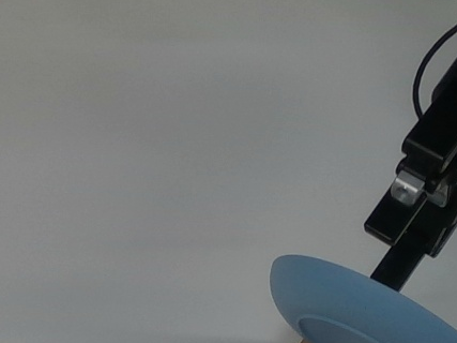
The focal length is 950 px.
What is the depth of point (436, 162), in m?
0.54
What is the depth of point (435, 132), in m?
0.60
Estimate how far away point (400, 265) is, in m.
0.65
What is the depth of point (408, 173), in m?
0.56
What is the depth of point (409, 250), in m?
0.65
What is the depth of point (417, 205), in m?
0.56
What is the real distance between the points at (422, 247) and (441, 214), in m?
0.03
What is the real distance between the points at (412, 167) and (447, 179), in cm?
3.2
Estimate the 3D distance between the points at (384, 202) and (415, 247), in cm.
10.2
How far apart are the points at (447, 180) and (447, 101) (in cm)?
4.8
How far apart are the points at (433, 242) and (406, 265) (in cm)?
2.4
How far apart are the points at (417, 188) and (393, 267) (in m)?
0.10
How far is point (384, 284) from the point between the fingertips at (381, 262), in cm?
4.3
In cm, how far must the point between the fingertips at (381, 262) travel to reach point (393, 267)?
4.6
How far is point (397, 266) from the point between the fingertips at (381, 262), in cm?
4.7
